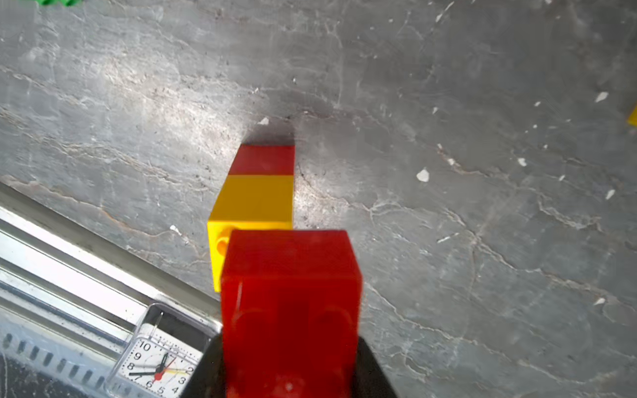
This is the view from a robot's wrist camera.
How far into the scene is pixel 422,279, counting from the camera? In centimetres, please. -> 23.7 centimeters
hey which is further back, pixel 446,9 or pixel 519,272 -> Pixel 519,272
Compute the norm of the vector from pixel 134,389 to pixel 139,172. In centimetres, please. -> 15.0 centimeters
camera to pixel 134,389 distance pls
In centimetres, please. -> 23.9 centimeters
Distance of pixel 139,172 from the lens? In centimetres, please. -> 19.2 centimeters
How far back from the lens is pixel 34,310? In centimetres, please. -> 23.6 centimeters
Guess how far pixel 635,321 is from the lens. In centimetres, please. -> 26.2 centimeters
